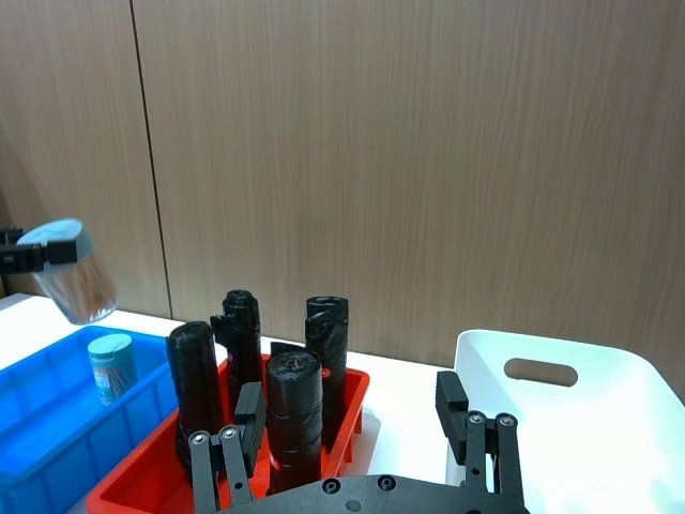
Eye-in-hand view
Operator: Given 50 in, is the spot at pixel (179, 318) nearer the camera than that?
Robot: yes
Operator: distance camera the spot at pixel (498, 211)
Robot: 52 cm
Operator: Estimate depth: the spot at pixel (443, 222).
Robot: 55 cm
